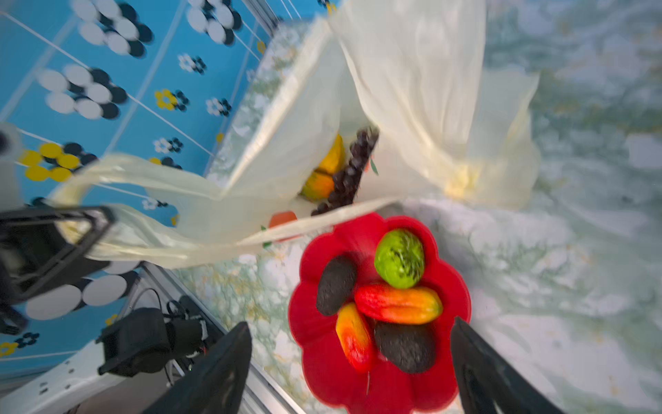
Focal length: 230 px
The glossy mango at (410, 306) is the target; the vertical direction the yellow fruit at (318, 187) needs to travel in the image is down.
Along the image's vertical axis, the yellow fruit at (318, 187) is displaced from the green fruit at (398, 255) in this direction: up.
